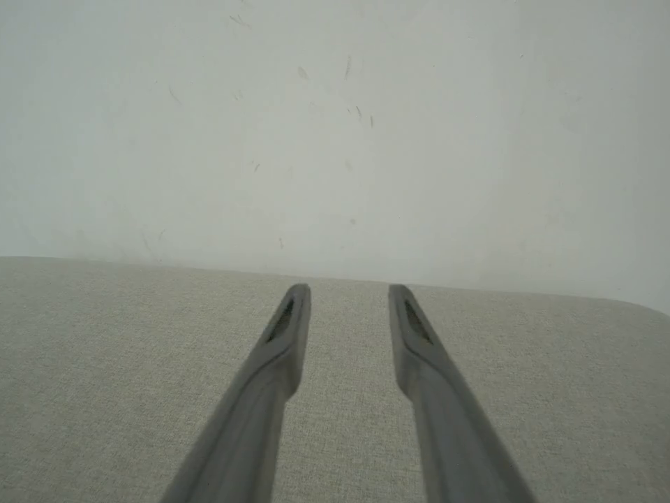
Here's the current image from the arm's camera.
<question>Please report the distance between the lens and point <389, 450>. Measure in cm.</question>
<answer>It's about 22.0 cm away.</answer>
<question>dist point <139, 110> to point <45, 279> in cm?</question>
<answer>Around 28.0 cm.</answer>
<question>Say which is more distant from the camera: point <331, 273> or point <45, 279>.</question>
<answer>Point <331, 273> is farther.</answer>
